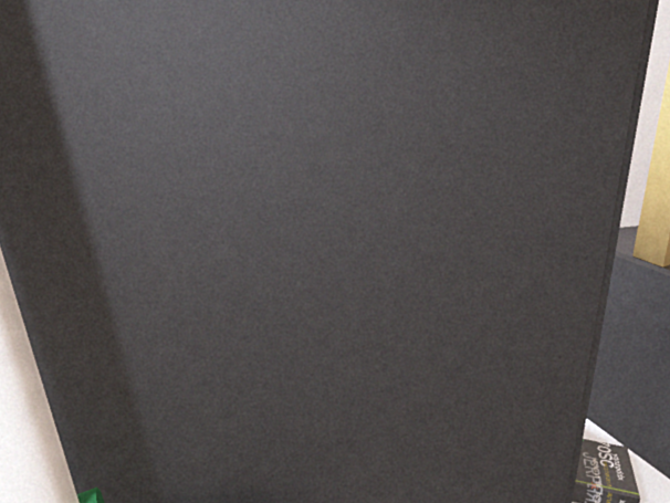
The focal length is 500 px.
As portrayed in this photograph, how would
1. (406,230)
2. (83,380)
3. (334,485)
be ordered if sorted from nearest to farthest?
(406,230) → (83,380) → (334,485)

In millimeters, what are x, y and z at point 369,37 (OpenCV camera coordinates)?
(24, -151, 349)

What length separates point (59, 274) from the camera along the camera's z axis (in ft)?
1.40

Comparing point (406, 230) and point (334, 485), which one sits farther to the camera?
point (334, 485)

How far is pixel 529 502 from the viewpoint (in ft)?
1.66

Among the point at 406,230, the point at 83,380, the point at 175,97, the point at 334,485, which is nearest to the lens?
the point at 175,97

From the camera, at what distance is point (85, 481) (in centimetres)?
51.4

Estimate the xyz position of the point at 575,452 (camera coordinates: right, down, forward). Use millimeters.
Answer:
(234, 196, 485)

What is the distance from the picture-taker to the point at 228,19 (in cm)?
34.7

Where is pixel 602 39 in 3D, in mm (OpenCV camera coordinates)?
(185, -147, 345)

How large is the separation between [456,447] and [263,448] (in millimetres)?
188

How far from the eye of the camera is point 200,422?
481mm

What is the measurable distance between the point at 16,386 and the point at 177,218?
162 mm

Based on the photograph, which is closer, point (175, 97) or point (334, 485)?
point (175, 97)

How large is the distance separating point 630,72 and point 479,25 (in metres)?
0.11

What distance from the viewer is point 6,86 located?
0.37 m

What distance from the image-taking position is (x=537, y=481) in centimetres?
49.5

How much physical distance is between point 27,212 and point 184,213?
0.13 meters

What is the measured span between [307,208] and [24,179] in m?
0.23

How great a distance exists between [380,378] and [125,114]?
1.014ft

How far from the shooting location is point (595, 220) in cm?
39.4

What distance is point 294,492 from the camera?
511mm
